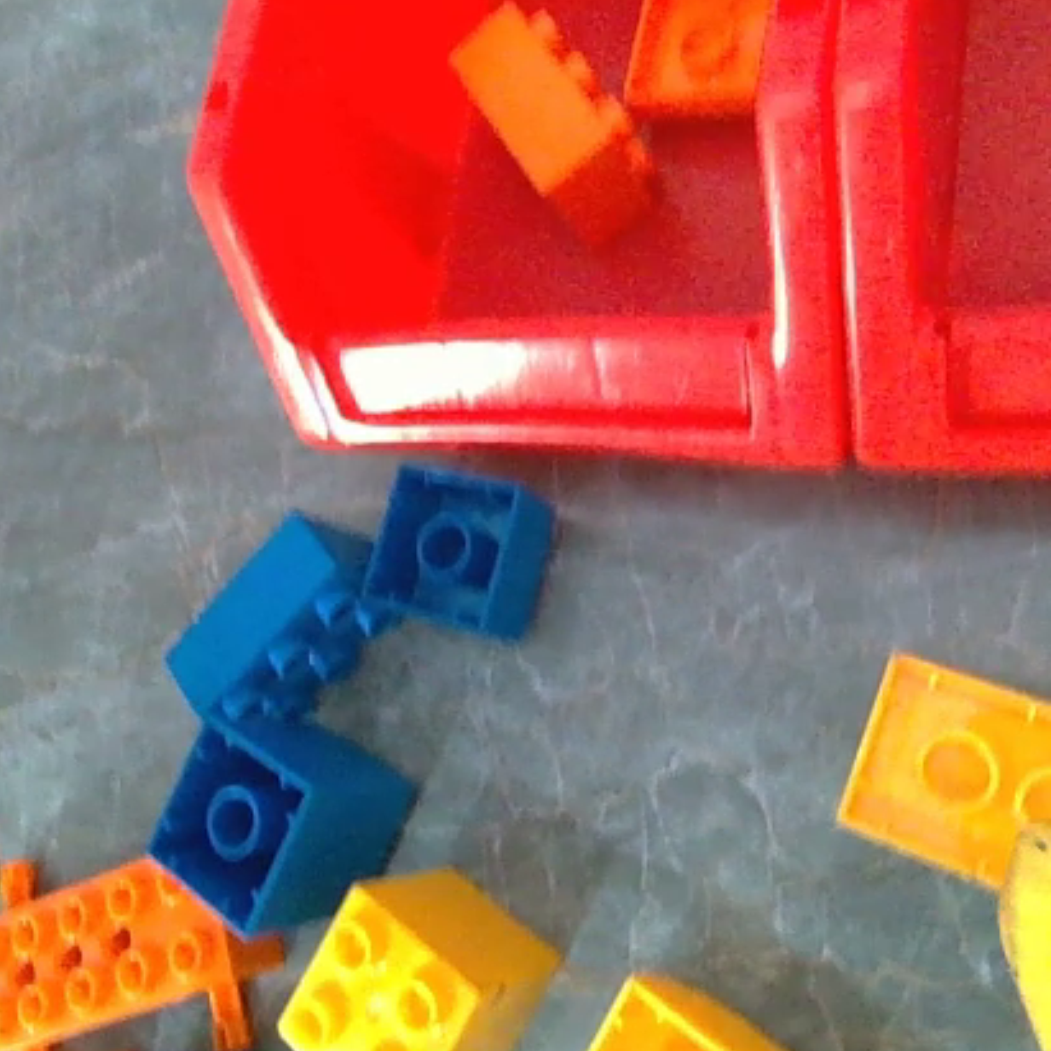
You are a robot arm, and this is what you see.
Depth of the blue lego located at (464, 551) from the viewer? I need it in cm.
22.3 cm
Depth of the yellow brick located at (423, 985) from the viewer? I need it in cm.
17.2 cm
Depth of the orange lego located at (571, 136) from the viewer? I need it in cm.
21.3 cm
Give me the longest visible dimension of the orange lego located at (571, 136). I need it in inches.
2.2 in
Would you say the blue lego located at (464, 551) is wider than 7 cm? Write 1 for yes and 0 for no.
0
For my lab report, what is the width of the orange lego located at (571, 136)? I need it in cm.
2.4 cm
